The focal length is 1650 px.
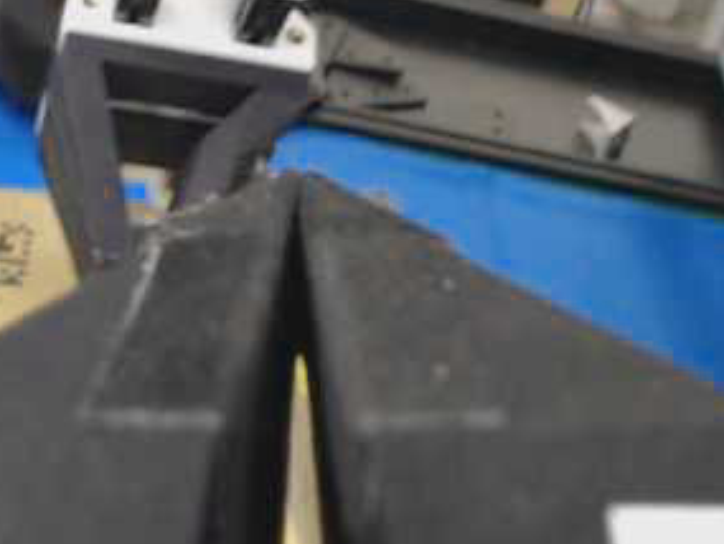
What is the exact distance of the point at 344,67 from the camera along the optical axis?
87.3 cm

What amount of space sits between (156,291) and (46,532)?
26 millimetres

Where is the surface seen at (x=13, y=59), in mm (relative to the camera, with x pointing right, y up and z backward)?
(-160, 97, -750)

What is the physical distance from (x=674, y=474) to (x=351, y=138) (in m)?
0.723

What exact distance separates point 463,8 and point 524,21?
3.7cm

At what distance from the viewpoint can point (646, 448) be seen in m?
0.093

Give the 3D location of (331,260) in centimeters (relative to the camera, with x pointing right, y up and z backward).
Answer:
(-0.2, 0.1, -11.5)

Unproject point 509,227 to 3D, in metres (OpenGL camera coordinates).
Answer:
(0.070, 0.021, -0.784)

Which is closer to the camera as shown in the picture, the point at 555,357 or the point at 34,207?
the point at 555,357

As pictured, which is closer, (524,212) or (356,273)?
(356,273)

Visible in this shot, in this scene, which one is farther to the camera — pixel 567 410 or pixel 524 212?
pixel 524 212

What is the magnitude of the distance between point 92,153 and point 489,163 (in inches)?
17.63

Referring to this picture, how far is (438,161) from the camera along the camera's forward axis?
81.6cm

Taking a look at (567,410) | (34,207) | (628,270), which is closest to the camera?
(567,410)

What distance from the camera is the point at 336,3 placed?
0.940 metres

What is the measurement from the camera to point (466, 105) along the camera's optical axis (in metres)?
0.877

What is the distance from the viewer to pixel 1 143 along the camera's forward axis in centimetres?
71.9

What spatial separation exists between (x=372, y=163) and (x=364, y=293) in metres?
0.690

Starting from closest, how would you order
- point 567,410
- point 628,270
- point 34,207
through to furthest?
1. point 567,410
2. point 34,207
3. point 628,270

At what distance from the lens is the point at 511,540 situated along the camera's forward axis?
0.083 meters

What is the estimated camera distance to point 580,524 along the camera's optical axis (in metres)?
0.086

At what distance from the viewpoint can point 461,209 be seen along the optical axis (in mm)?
784
